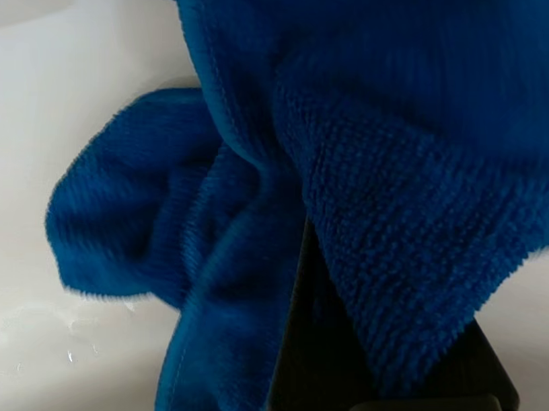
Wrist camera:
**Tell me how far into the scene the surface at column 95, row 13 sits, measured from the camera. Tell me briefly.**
143 mm or so.

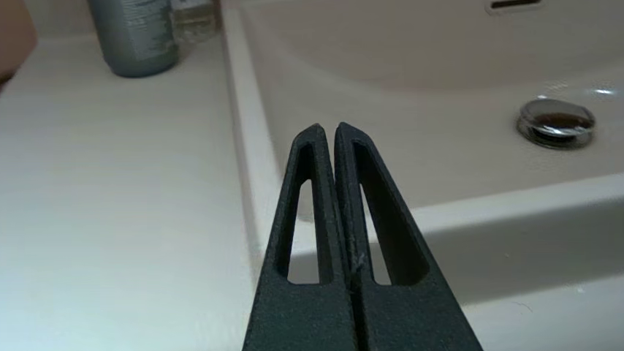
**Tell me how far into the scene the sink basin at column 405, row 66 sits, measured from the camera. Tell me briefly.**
518 mm or so.

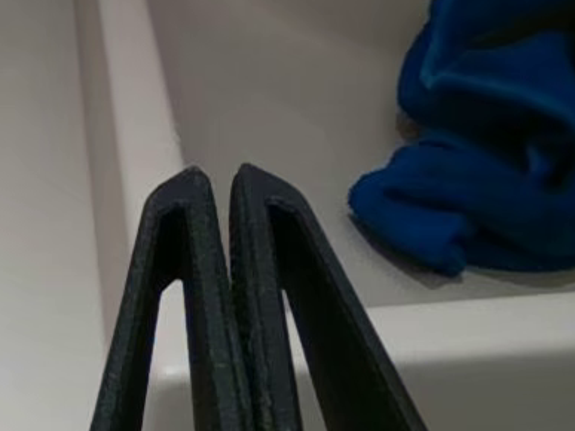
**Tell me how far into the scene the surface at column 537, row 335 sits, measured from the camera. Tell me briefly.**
202 mm or so.

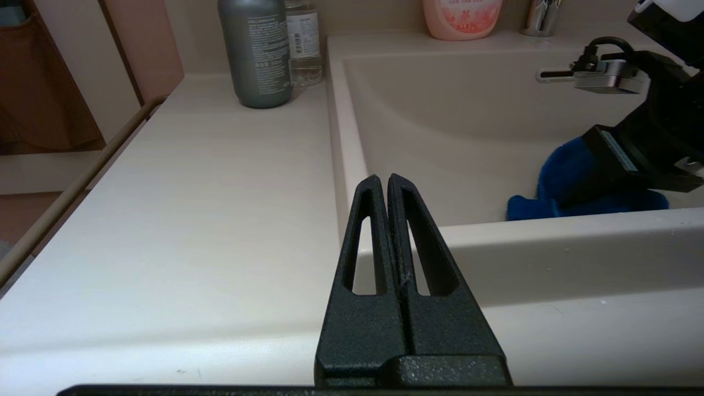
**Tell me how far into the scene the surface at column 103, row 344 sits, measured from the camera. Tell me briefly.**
214 mm or so.

